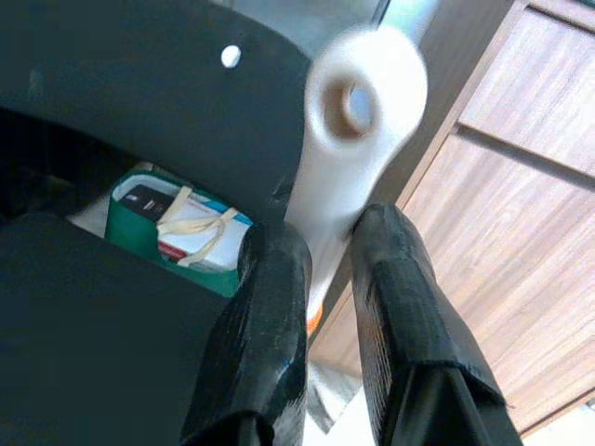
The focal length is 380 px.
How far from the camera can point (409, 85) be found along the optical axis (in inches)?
2.72

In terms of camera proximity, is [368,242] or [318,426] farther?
[318,426]

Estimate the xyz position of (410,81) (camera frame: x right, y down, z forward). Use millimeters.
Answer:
(19, -25, 69)

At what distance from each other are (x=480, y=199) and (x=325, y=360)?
519mm

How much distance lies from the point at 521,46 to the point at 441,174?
190mm

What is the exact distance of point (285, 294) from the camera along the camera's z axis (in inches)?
2.60

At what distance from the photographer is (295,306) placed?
0.210 ft

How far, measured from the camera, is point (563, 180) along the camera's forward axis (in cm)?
55.1

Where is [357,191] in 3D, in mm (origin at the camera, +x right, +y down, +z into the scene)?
(12, -7, 86)

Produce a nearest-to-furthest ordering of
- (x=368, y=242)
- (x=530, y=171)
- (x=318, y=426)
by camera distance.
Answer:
1. (x=368, y=242)
2. (x=530, y=171)
3. (x=318, y=426)

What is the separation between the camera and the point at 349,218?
9.3 centimetres

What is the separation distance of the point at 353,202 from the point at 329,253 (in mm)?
19

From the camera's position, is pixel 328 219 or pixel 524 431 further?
pixel 524 431

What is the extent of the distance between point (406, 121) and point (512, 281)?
70.0 cm

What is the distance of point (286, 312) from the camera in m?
0.062

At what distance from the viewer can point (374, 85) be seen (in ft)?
0.225

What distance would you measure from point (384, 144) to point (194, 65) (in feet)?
1.196

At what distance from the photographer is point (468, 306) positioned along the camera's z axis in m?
0.719

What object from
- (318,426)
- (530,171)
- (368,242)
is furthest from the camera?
(318,426)

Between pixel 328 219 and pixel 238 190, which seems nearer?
pixel 328 219

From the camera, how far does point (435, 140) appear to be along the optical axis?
1.802 ft

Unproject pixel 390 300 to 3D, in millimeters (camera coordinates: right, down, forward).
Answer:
(14, 13, 63)

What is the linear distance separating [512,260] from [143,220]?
28.26 inches
